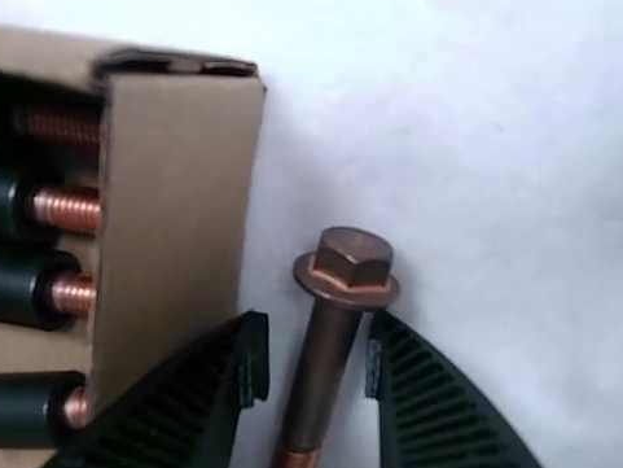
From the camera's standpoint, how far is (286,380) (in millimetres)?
153

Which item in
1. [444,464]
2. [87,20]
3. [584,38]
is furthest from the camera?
[87,20]

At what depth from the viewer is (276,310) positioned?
0.148 metres

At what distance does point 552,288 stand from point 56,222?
0.373ft

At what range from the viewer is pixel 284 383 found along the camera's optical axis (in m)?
0.154

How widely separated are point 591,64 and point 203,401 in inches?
3.89

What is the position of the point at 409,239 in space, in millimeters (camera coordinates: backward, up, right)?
(-135, -1, 23)

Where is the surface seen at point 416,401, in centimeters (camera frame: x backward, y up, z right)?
(-10.2, -2.9, 1.8)

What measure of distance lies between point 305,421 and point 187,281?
4.7 centimetres

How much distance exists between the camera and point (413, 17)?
123 mm

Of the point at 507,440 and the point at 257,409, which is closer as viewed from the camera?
the point at 507,440

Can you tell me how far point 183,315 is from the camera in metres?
0.125

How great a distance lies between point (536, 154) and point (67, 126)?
10.1 cm

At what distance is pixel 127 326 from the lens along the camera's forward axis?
0.106 meters

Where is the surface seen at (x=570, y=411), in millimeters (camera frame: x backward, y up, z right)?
(-137, -41, 60)

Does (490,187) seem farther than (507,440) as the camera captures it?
Yes

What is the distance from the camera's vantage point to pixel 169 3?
134mm

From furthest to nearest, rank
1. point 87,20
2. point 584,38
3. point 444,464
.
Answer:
1. point 87,20
2. point 584,38
3. point 444,464

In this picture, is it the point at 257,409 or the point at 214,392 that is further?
the point at 257,409

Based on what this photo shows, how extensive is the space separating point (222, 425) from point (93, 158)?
2.90 inches

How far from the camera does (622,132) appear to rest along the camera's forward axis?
0.395ft

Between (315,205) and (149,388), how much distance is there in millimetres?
58

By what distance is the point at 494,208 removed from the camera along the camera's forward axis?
0.425ft
